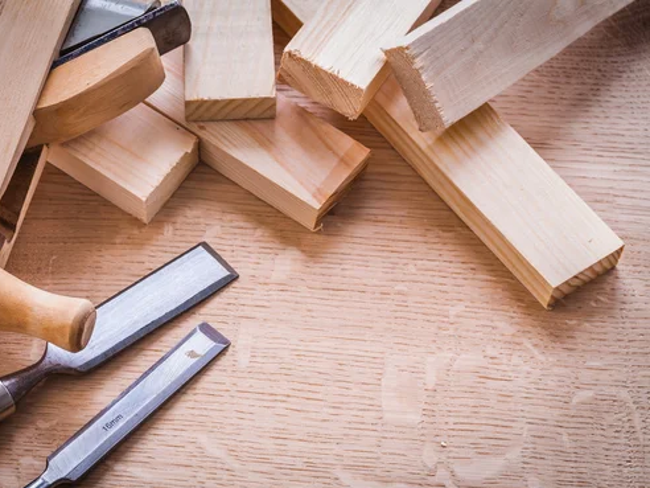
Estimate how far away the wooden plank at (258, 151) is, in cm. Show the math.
Edge pixels: (163, 61), (352, 182)
Real size ≈ 11.7 cm
Apparent size = √((352 − 163)² + (182 − 61)²) = 224 px
Focal length ≈ 1390 px
Distance from the camera = focal length × real size ÷ apparent size = 1390 × 11.7 ÷ 224 = 72.6 cm
